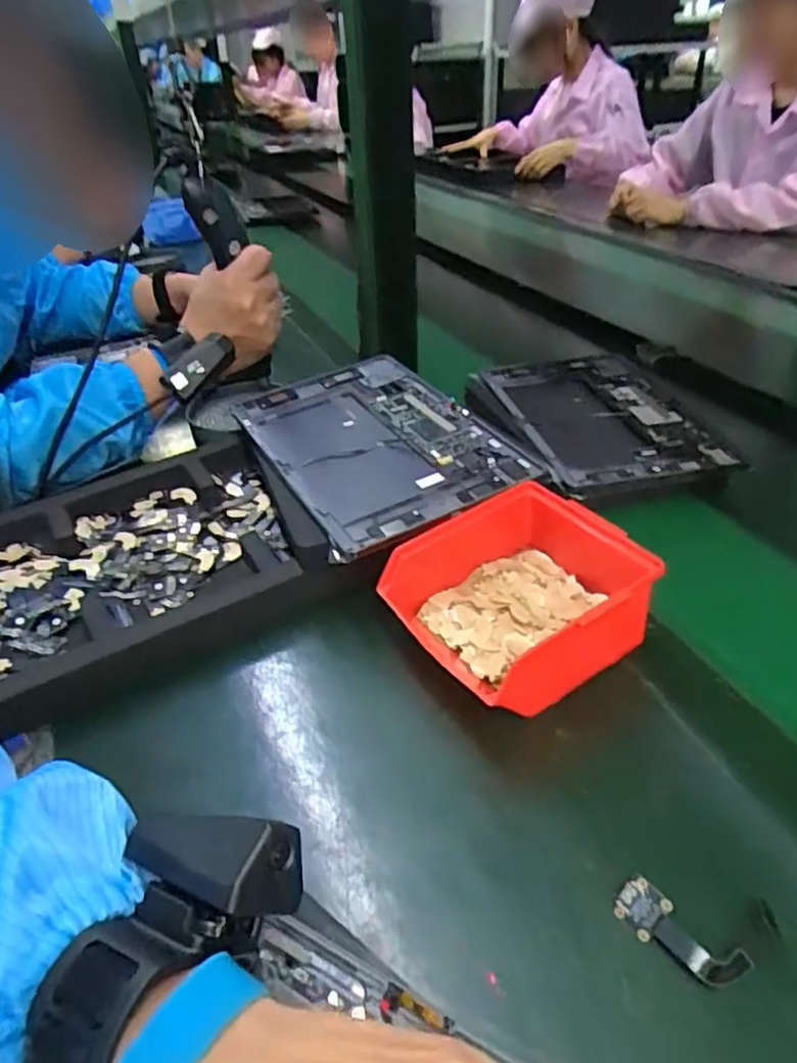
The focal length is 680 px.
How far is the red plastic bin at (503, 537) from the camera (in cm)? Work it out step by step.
Opposite edges: (457, 515), (610, 668)
True size: about 13.9 cm
Size in the image = sqrt((610 - 457)^2 + (668 - 515)^2) = 216 px
Depth = focal length * true size / size in the image = 680 * 13.9 / 216 = 43.8 cm
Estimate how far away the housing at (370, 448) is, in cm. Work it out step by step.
Opposite edges: (292, 545), (518, 447)
True size: about 20.4 cm
Size in the image = sqrt((518 - 292)^2 + (545 - 447)^2) = 246 px
Depth = focal length * true size / size in the image = 680 * 20.4 / 246 = 56.4 cm
